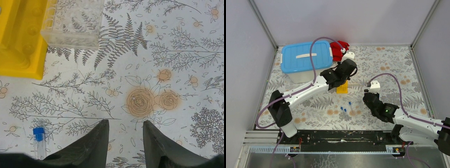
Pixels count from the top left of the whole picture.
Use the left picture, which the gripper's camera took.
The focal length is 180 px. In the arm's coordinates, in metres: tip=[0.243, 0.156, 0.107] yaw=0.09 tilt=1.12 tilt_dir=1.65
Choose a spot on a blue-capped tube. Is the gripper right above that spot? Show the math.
Blue-capped tube: at (39, 140)
Where the gripper would land: (124, 133)
Offset right in the image ~ -0.112 m
Offset up in the image ~ -0.010 m
Image right, in the arm's axes = (cos(yaw), sin(yaw)) = (cos(0.09), sin(0.09)) = (0.996, 0.090)
Image up, in the arm's axes = (-sin(yaw), cos(yaw)) = (-0.090, 0.996)
Move = offset right * image right + offset up * image up = -0.112 * (0.996, 0.090) + (-0.010) * (-0.090, 0.996) = (-0.111, -0.020) m
Target = tip + move = (0.243, 0.156) + (-0.111, -0.020) = (0.132, 0.136) m
Distance to move = sqrt((-0.111)**2 + (-0.020)**2) = 0.113 m
Lined up (within 0.02 m)? 0.113 >= 0.02, so no
